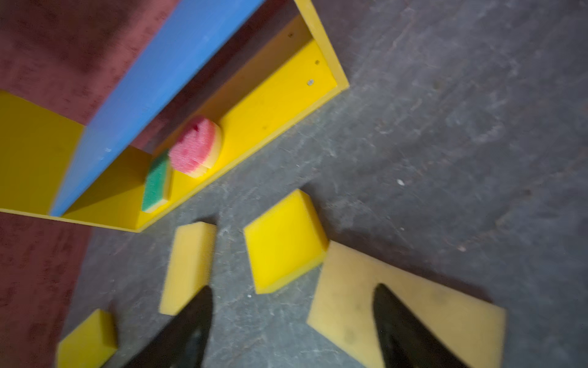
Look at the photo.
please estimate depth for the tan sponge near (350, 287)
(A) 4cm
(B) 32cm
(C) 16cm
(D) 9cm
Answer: C
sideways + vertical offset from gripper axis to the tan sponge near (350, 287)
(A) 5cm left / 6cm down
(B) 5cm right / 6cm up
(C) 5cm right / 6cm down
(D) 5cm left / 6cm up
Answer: C
